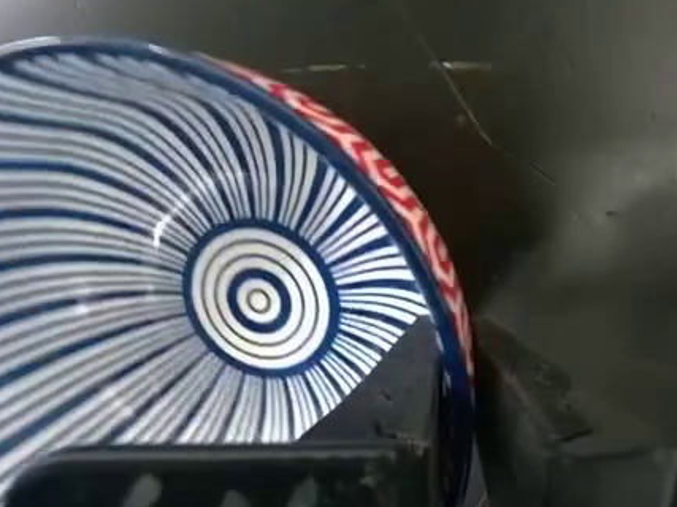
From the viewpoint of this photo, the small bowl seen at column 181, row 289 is 146 millimeters away.
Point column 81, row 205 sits 140 millimeters from the camera.
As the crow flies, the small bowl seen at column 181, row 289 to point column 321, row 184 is 53 millimeters.
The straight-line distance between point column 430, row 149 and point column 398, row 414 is 83 millimeters.
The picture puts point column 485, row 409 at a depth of 80 millimeters.
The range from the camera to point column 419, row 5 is 122 millimeters.
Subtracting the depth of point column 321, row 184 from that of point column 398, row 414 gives -56 millimeters.
